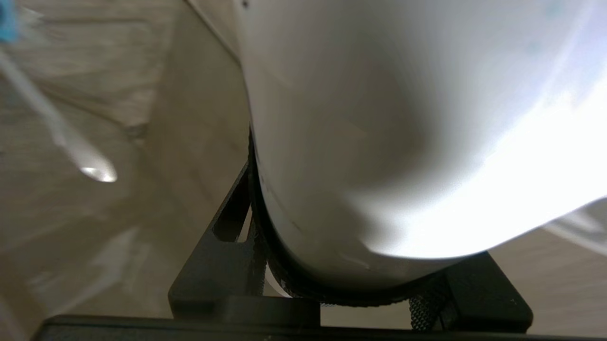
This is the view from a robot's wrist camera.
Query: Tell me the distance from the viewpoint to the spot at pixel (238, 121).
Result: 0.498 m.
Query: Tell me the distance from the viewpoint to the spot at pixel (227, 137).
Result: 0.516 m.
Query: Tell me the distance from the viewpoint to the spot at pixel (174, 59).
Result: 0.521 m.
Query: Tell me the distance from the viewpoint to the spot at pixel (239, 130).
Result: 0.502 m.
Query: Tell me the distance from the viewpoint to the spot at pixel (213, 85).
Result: 0.500 m.
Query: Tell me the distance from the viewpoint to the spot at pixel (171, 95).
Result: 0.543 m.
